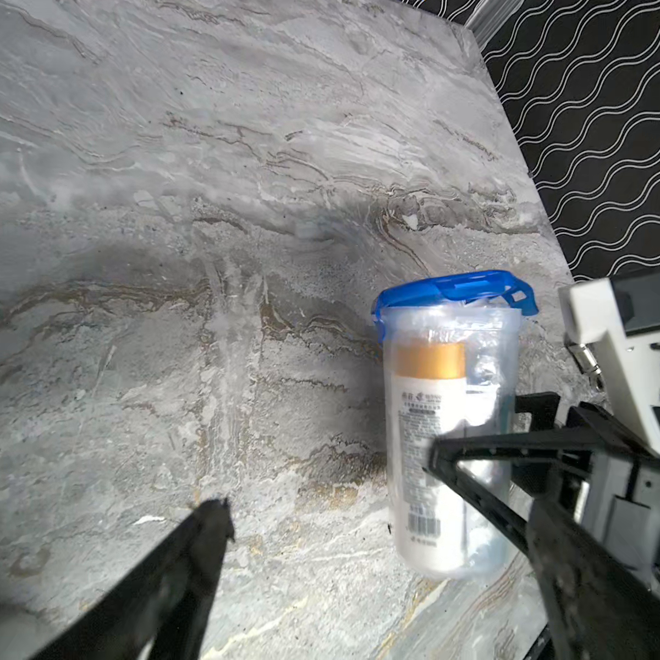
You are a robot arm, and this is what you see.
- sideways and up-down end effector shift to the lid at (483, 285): Right: 6.0 cm, then up: 0.6 cm.
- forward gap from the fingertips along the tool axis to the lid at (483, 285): 13.3 cm.
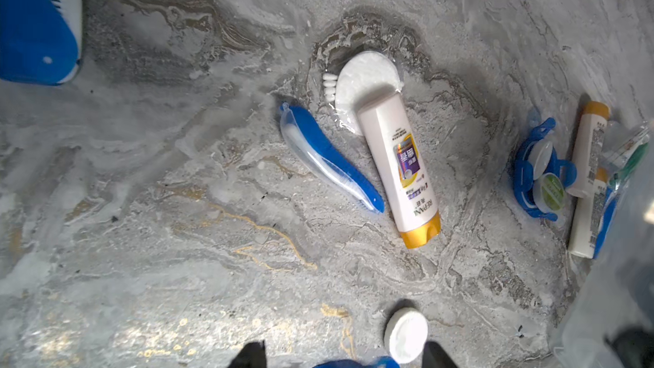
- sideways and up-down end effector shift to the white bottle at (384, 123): Right: 3.0 cm, then up: 3.1 cm.
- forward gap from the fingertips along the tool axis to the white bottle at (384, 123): 15.7 cm.
